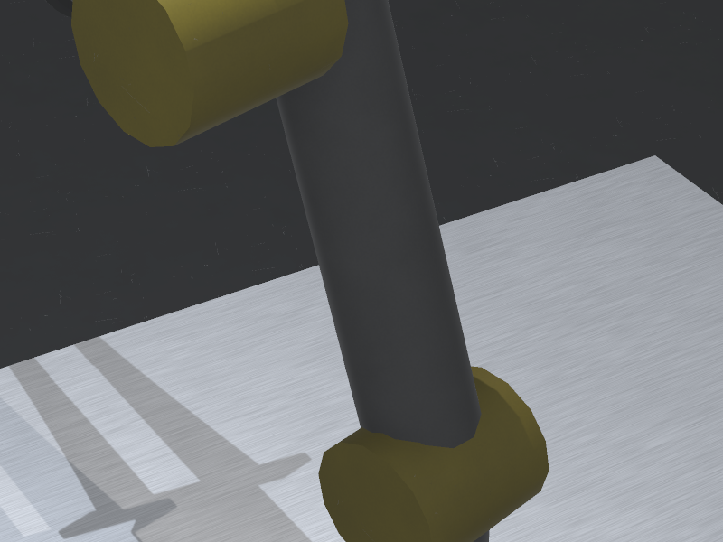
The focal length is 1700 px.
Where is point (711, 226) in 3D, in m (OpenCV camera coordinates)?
(0.227, -0.029, 1.098)

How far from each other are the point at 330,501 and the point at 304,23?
0.213 metres

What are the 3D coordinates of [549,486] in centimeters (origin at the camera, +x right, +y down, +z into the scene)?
(9.9, 11.4, 89.6)

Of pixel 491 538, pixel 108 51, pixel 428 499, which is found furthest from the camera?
pixel 491 538

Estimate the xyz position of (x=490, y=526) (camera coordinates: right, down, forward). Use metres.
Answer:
(0.051, 0.101, 0.671)

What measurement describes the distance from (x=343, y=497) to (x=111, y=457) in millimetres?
273

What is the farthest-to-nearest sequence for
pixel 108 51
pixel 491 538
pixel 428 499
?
pixel 491 538, pixel 428 499, pixel 108 51

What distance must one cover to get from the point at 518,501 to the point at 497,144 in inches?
69.65

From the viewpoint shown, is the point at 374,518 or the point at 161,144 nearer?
the point at 161,144

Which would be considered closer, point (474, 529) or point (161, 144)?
point (161, 144)

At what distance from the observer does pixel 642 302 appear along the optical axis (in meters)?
1.030

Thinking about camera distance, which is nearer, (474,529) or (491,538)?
(474,529)

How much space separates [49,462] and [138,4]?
43.1 centimetres

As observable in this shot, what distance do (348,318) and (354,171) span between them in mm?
61

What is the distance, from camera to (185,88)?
534mm

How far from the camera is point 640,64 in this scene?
2616 mm

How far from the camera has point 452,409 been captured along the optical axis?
0.648m

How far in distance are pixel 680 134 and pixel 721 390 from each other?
1.530 m

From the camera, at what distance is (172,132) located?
55.0 cm

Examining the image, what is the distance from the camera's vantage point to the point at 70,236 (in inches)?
87.58

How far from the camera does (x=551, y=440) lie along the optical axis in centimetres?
92.6

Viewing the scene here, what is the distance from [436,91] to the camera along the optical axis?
8.344 ft

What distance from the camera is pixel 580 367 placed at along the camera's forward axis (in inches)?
38.51
